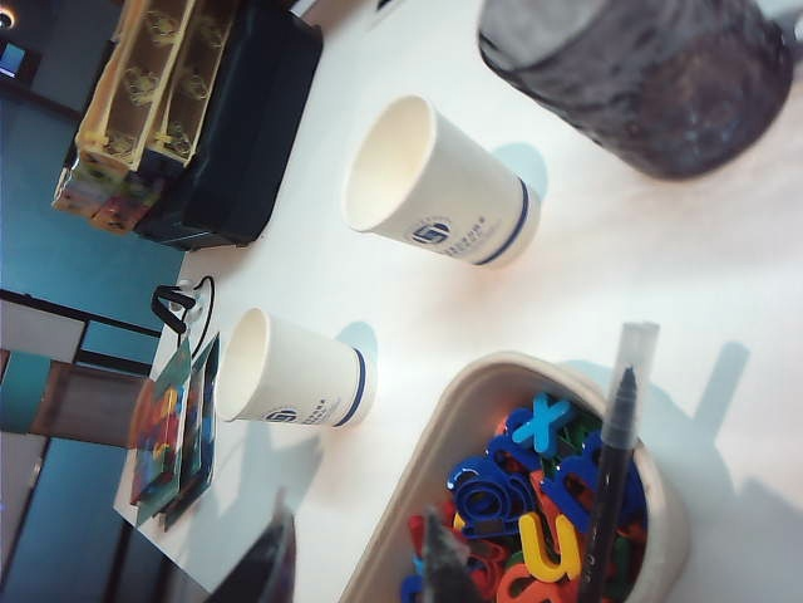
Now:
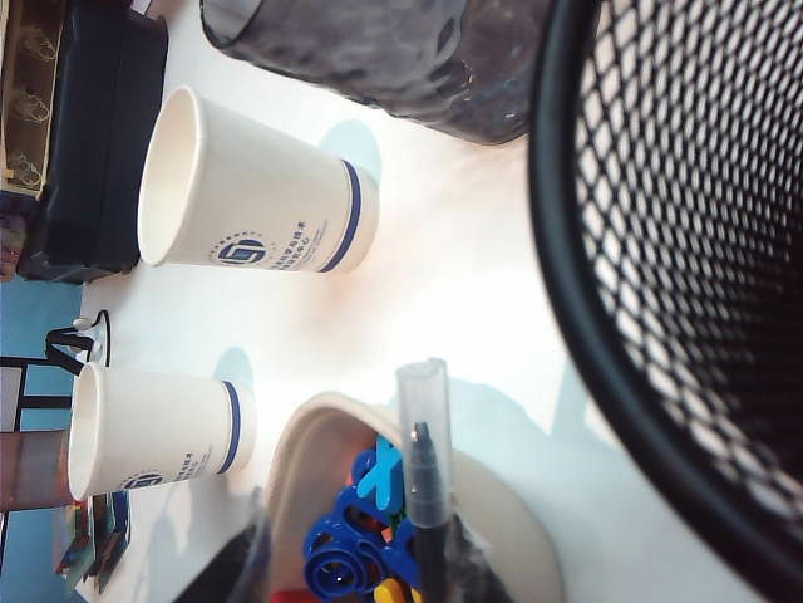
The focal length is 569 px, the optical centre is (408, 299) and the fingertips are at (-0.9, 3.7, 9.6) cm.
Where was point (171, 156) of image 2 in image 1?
[380, 147]
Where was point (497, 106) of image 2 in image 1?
[690, 149]
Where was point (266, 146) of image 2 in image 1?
[472, 152]
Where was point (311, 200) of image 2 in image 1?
[494, 202]
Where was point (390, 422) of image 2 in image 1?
[574, 376]
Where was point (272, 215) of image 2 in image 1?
[465, 207]
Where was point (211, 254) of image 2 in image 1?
[409, 230]
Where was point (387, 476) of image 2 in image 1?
[545, 428]
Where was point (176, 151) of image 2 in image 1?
[385, 144]
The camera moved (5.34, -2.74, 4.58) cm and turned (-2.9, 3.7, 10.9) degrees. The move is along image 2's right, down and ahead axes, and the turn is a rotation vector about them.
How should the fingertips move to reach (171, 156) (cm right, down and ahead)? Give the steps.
Match in image 1: (380, 147)
Lens distortion: small
With the camera's turn undone = (380, 147) rotated by (2.9, -3.7, -10.9) degrees = (311, 126)
Parallax in x = 311 - 171 = 140 px
Pixels from centre = 311 - 408 = -97 px
Depth = (focal length * move right - pixels from centre * move ahead) / parallax = (569 * 5.34 - (-97) * 4.58) / 140 = (3038.46 - (-444.26)) / 140 = 3482.72 / 140 = 24.9 cm
Right of the camera = (x - centre x) * depth / focal length = (171 - 408) * 24.9 / 569 = -10.4 cm
Down from the camera = (y - centre y) * depth / focal length = (156 - 299) * 24.9 / 569 = -6.3 cm
Offset = (right, down, depth) - fingertips = (-10.4, -6.3, 24.9) - (-0.9, 3.7, 9.6) = (-9.5, -10.0, 15.3) cm
Would closing now pinch that exact spot? no
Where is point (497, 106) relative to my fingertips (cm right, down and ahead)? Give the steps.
Match in image 1: (690, 149)
Lens distortion: small
With the camera's turn undone = (690, 149) rotated by (2.9, -3.7, -10.9) degrees = (615, 76)
Parallax in x = 615 - 497 = 118 px
Pixels from centre = 615 - 408 = 207 px
Depth = (focal length * move right - pixels from centre * move ahead) / parallax = (569 * 5.34 - 207 * 4.58) / 118 = (3038.46 - 948.06) / 118 = 2090.4 / 118 = 17.7 cm
Right of the camera = (x - centre x) * depth / focal length = (497 - 408) * 17.7 / 569 = 2.8 cm
Down from the camera = (y - centre y) * depth / focal length = (106 - 299) * 17.7 / 569 = -6.0 cm
Offset = (right, down, depth) - fingertips = (2.8, -6.0, 17.7) - (-0.9, 3.7, 9.6) = (3.7, -9.7, 8.1) cm
Would closing now pinch that exact spot? no
